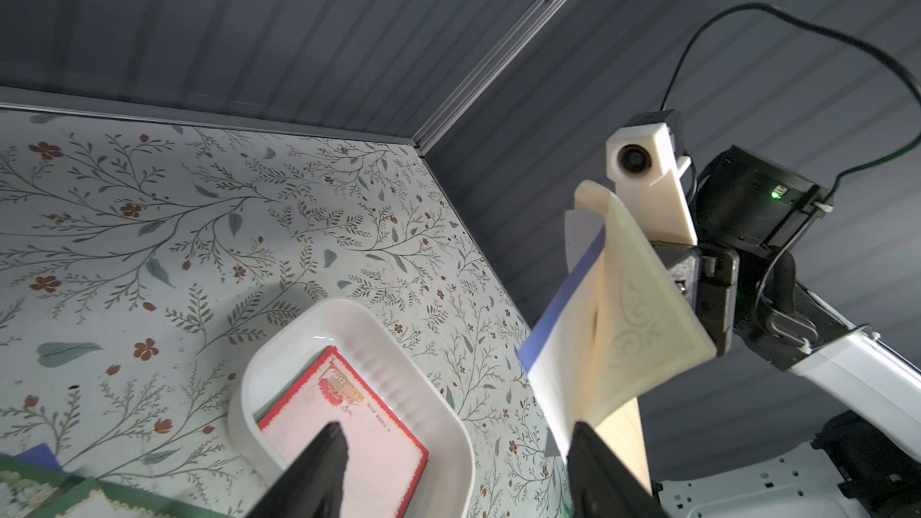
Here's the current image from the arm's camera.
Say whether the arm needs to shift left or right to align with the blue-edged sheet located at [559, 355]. right
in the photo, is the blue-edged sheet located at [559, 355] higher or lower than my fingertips higher
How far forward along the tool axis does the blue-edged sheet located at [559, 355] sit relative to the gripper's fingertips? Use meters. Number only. 0.043
